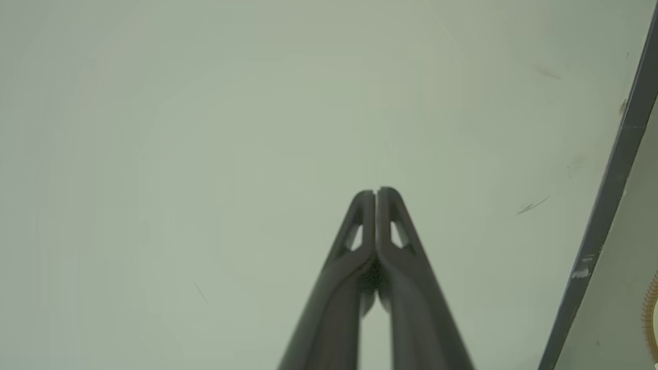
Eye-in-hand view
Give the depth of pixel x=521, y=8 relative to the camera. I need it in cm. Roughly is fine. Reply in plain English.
In this image, the depth of pixel x=521, y=8 is roughly 49 cm.
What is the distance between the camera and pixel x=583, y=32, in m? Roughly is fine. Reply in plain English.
Pixel x=583, y=32 lies at roughly 0.51 m from the camera.
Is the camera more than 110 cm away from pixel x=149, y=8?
no
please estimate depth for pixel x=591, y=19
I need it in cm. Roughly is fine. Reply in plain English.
Seen from the camera, pixel x=591, y=19 lies at a depth of 50 cm.
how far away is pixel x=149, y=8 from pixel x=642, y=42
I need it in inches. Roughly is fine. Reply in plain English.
As the crow flies, pixel x=642, y=42 to pixel x=149, y=8 is 25 in.
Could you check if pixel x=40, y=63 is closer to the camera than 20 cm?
no
